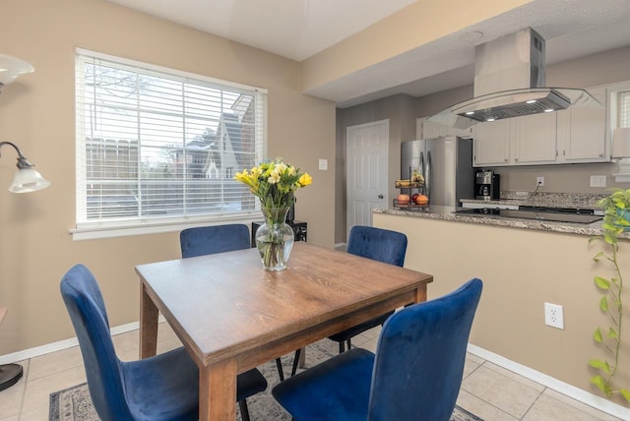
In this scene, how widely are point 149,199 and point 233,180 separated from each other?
0.81 metres

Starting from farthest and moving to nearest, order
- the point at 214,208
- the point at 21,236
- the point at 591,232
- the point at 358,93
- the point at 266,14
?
the point at 358,93 → the point at 214,208 → the point at 266,14 → the point at 21,236 → the point at 591,232

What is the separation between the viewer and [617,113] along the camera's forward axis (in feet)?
10.6

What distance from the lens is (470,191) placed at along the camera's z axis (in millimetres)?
4402

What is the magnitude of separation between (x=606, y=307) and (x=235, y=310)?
1878 mm

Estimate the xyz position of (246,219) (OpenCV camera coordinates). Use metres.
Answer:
(-0.70, 0.10, 3.26)

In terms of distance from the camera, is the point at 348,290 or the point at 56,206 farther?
the point at 56,206

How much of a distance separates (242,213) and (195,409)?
232cm

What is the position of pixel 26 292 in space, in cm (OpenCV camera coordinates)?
(-199, 57, 220)

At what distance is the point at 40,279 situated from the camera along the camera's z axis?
7.36ft

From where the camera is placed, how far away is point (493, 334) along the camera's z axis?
85.0 inches

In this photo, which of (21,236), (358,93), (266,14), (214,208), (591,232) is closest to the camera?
(591,232)

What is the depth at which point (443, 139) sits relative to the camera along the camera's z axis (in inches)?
169

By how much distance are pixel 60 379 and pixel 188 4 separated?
2.76 m

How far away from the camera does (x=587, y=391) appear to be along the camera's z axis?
175 centimetres

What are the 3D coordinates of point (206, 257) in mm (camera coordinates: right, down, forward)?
(-624, 268, 1827)

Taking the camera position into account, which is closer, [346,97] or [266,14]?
[266,14]

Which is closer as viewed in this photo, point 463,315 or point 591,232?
point 463,315

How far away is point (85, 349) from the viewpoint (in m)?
0.89

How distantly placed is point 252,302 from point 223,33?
273cm

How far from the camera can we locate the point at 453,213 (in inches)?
96.1

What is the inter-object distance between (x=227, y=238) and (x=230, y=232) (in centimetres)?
5

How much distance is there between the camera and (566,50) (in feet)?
10.9
